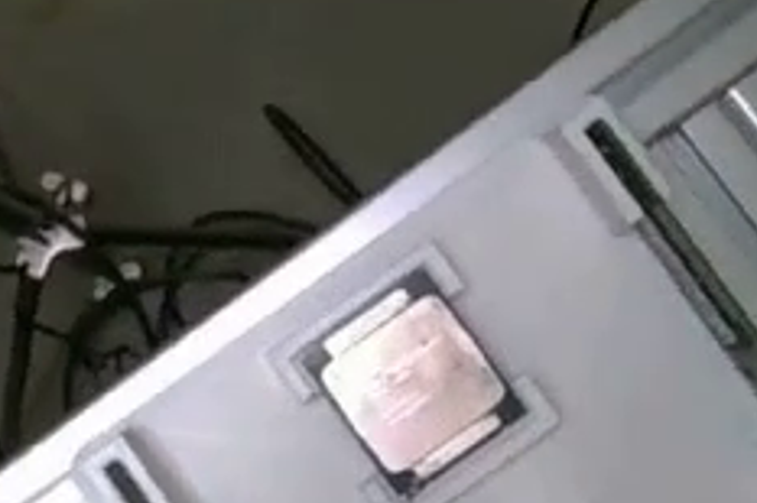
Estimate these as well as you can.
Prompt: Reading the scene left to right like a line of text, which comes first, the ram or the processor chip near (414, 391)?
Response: the processor chip

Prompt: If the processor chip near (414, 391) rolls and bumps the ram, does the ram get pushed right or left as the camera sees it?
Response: right

